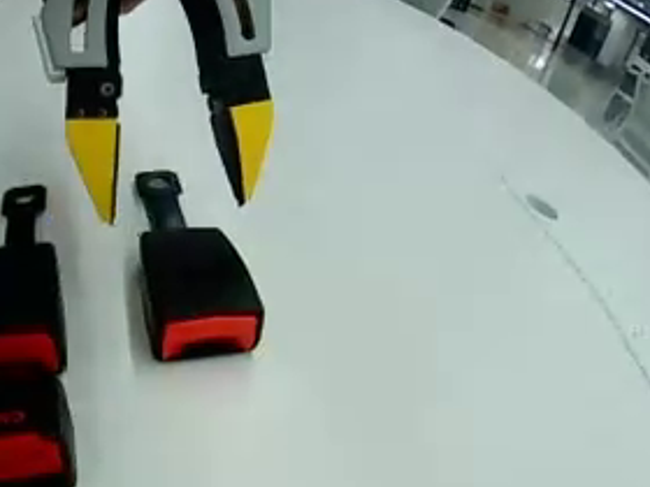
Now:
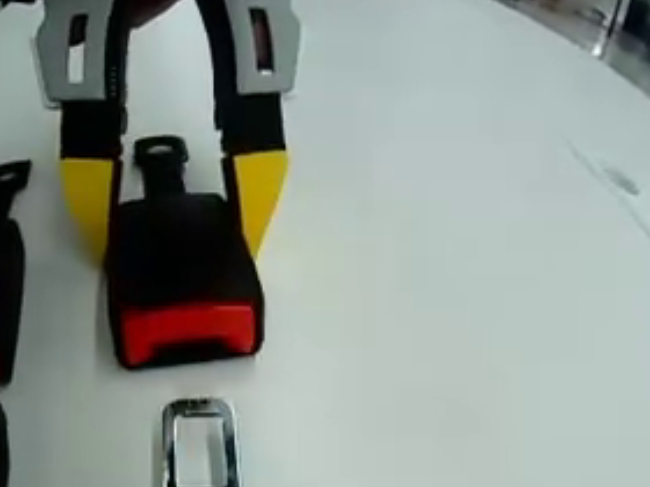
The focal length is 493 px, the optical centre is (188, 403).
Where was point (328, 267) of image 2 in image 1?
[301, 285]
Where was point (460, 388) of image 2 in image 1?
[405, 377]
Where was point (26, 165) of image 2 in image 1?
[41, 189]
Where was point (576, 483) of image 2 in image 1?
[497, 447]
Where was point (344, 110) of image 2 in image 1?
[308, 145]
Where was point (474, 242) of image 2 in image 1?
[415, 263]
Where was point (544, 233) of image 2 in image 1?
[473, 253]
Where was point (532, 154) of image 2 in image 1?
[467, 183]
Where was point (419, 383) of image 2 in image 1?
[373, 373]
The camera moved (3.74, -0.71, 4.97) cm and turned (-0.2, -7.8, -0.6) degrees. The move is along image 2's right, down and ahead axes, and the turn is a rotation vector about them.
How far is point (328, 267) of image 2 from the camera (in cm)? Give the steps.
In image 1: (301, 285)
Lens distortion: too large to triangulate
Depth by eye ~ 19.7 cm
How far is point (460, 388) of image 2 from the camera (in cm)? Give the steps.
In image 1: (405, 377)
Lens distortion: too large to triangulate
Depth by eye ~ 16.5 cm
